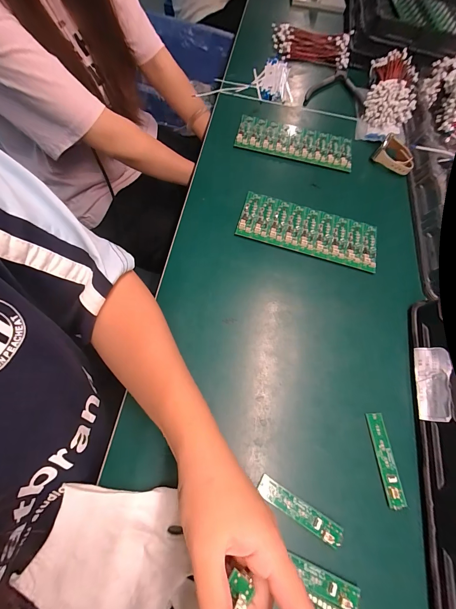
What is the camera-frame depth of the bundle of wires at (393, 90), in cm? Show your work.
Edge pixels: (398, 49), (385, 132)
Physical size across the line of sight ≈ 15.5 cm
Size in pixels = sqrt((398 - 385)^2 + (132 - 49)^2) = 84 px
Focal length ≈ 270 px
Depth = focal length * physical size / size in pixels = 270 * 15.5 / 84 = 49.8 cm
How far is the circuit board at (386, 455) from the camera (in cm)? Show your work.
Edge pixels: (372, 413), (399, 510)
Physical size across the line of sight ≈ 10.2 cm
Size in pixels = sqrt((399 - 372)^2 + (510 - 413)^2) = 101 px
Depth = focal length * physical size / size in pixels = 270 * 10.2 / 101 = 27.3 cm
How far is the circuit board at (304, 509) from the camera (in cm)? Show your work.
Edge pixels: (258, 482), (343, 542)
Physical size across the line of sight ≈ 9.4 cm
Size in pixels = sqrt((343 - 258)^2 + (542 - 482)^2) = 104 px
Depth = focal length * physical size / size in pixels = 270 * 9.4 / 104 = 24.4 cm
